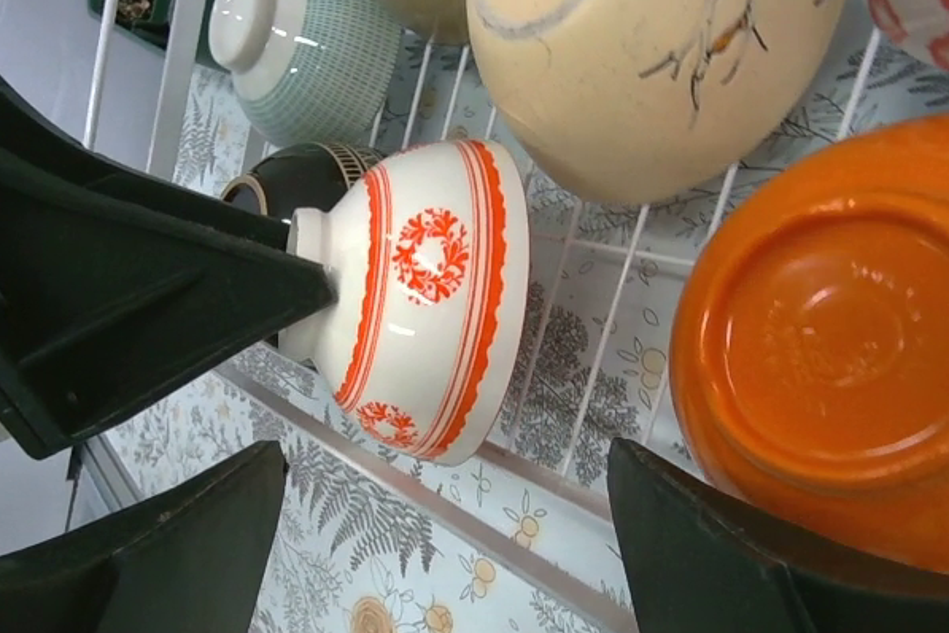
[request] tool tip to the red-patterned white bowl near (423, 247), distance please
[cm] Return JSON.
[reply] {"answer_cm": 5.9}
